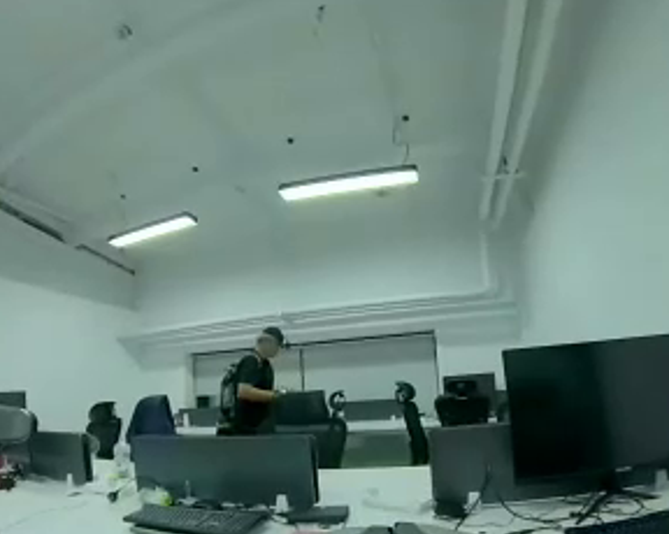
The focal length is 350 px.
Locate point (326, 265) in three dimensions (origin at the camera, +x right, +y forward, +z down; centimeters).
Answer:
(-9.9, 424.5, -1.7)

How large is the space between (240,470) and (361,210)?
352.9cm

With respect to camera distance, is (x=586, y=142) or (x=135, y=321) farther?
(x=135, y=321)

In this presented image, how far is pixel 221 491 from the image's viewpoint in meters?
1.051

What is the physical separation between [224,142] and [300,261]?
5.366 feet

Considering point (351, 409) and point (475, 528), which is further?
point (351, 409)

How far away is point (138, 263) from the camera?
535.7 cm

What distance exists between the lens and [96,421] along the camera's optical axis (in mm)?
2454

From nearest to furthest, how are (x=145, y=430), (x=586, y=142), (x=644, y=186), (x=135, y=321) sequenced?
1. (x=644, y=186)
2. (x=586, y=142)
3. (x=145, y=430)
4. (x=135, y=321)

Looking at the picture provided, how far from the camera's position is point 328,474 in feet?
4.678

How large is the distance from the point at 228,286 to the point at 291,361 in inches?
50.04

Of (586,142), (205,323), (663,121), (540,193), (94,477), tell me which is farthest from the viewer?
(205,323)

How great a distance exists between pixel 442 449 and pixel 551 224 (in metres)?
2.420

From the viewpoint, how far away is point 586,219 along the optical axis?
6.234 ft

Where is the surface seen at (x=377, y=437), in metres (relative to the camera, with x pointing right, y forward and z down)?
(0.449, 3.608, 1.920)

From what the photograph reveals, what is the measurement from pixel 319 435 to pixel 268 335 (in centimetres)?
155.8

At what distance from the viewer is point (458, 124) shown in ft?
9.832

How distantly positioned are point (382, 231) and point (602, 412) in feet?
11.722

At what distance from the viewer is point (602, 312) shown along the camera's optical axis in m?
1.679

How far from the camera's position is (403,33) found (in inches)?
90.50

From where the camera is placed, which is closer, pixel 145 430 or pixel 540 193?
pixel 145 430

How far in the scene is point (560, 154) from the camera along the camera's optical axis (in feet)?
7.351

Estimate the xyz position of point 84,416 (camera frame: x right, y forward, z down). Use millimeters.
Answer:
(-3152, 3706, 1652)
